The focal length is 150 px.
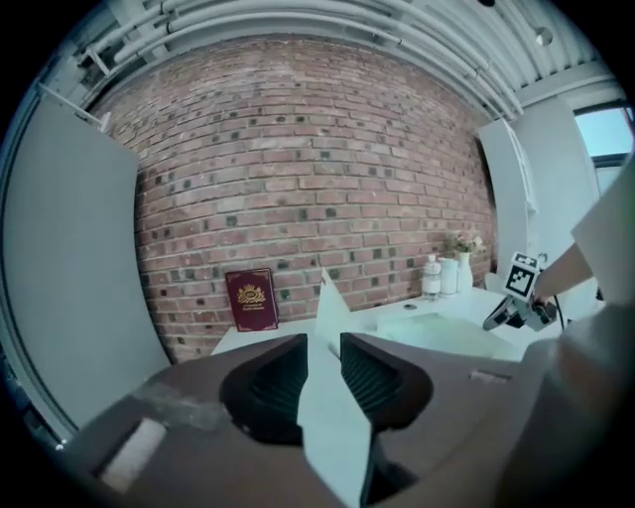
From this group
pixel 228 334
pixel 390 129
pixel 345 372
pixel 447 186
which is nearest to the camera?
pixel 345 372

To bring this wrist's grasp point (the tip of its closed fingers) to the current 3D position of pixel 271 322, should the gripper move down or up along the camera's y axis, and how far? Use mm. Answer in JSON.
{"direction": "down", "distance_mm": 177}

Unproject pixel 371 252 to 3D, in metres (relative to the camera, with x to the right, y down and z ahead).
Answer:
(0.204, -0.016, 0.579)

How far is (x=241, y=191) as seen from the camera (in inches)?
18.46

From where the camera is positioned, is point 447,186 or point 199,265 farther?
point 447,186

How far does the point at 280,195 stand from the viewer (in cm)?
49.6

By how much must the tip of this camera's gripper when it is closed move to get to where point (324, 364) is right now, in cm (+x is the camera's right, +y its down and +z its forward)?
(0.3, 21.7, 21.5)

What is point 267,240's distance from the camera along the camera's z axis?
1.658 ft

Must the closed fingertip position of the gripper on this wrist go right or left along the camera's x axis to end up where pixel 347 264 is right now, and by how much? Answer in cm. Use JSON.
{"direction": "right", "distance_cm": 9.7}

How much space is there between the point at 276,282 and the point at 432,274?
619 millimetres

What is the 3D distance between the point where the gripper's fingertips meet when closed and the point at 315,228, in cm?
44.8

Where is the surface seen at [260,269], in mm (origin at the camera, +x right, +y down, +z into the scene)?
(-198, 43, 472)

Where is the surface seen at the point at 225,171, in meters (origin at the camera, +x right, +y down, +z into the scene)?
(-0.346, -0.313, 0.448)

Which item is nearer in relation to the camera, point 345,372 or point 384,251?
point 345,372

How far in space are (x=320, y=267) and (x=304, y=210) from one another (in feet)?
0.703

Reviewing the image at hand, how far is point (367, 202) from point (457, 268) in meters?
0.496

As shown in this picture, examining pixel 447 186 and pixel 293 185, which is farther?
pixel 447 186

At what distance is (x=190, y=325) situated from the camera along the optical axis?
1.535ft

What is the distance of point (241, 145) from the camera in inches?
17.58

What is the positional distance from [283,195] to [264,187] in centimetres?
7.6

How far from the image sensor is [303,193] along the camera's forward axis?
0.510 m

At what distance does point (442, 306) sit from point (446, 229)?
419mm

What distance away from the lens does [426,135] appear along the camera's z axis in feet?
1.910

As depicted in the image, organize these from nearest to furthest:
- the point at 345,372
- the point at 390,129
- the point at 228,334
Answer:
the point at 345,372 < the point at 228,334 < the point at 390,129

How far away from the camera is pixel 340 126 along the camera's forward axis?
50.4 cm

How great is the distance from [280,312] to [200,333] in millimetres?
364

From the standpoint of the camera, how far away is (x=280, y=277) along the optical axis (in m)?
0.524
